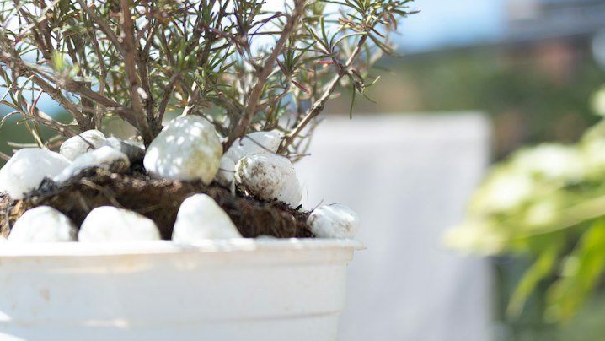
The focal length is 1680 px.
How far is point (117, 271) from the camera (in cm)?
55.9
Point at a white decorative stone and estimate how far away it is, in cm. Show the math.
Pixel: (117, 226)
Endpoints: (82, 225), (157, 229)
Size in pixels = sqrt((157 - 82)**2 + (229 - 225)**2) = 75 px
Real size ~ 2.6 cm
Depth = focal length * real size / size in pixels = 1680 * 2.6 / 75 = 58.2 cm
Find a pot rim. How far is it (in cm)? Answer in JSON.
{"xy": [163, 248], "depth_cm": 55.3}
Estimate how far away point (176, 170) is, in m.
0.593
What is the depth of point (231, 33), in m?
0.637
